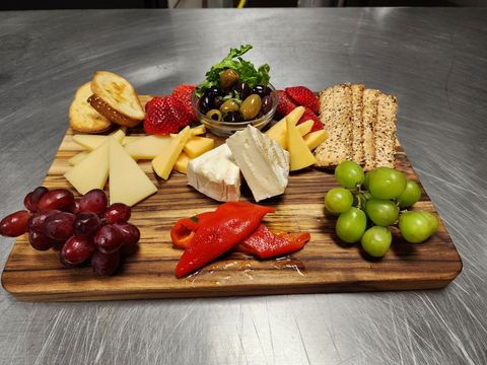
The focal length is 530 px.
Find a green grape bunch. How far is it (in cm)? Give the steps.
Position in the image: (376, 208)
Endpoints: (331, 189), (434, 232)
Apparent size = √((434 − 331)² + (232 − 189)²) = 112 px
Actual size ≈ 10.3 cm
Depth = focal length × actual size / apparent size = 530 × 10.3 / 112 = 48.7 cm
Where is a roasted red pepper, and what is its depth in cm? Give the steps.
Position in the image: (217, 233)
Endpoints: (176, 267), (269, 207)
Apparent size = √((269 − 176)² + (267 − 207)²) = 111 px
Actual size ≈ 10.2 cm
Depth = focal length × actual size / apparent size = 530 × 10.2 / 111 = 48.7 cm
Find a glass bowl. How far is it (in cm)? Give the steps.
Position in the image: (234, 125)
Endpoints: (201, 123), (275, 113)
Apparent size = √((275 − 201)² + (123 − 113)²) = 75 px
Actual size ≈ 8.3 cm
Depth = focal length × actual size / apparent size = 530 × 8.3 / 75 = 58.7 cm
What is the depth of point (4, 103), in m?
0.727
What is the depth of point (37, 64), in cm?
81.6
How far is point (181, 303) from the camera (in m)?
0.490
